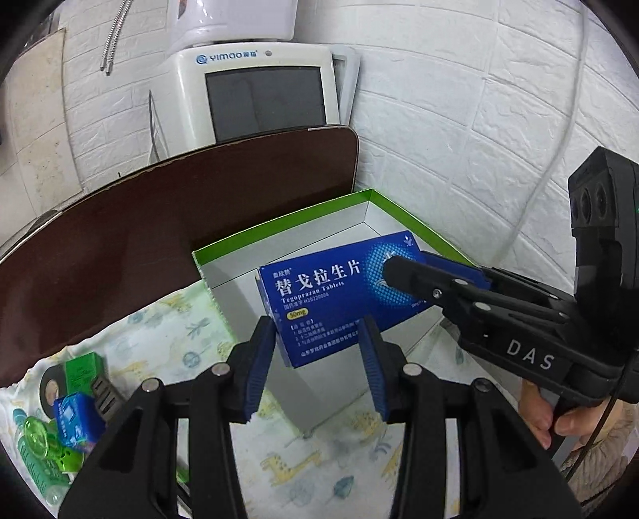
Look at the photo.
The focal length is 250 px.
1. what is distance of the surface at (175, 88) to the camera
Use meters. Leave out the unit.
0.177
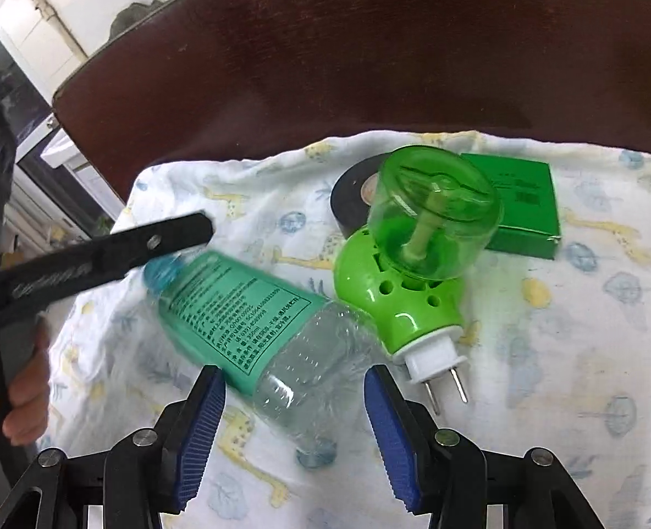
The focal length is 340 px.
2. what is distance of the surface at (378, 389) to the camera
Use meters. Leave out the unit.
0.100
